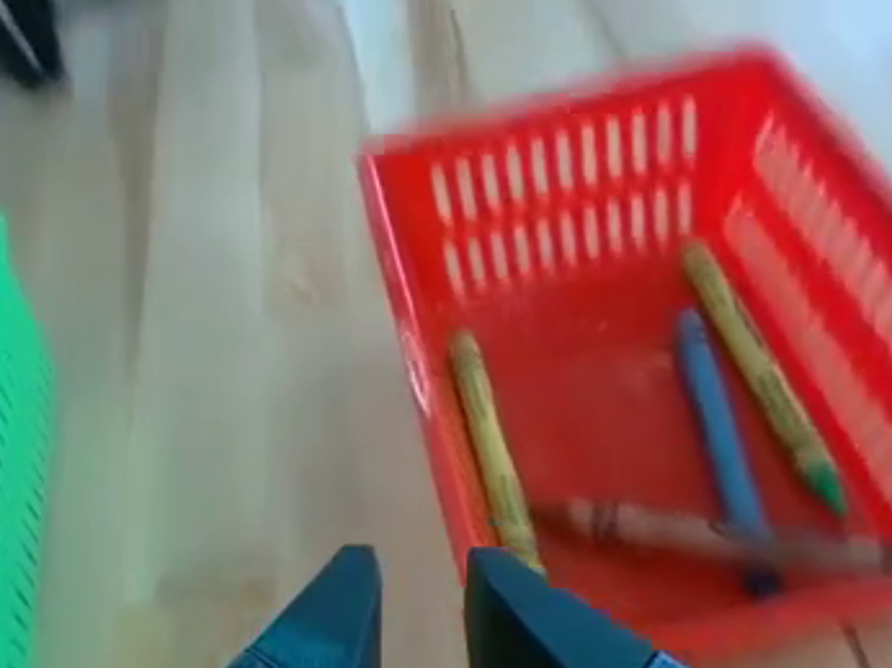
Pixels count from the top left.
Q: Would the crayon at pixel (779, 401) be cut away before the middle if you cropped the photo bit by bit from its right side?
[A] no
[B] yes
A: [B] yes
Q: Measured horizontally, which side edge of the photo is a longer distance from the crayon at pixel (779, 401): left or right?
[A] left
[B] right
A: [A] left
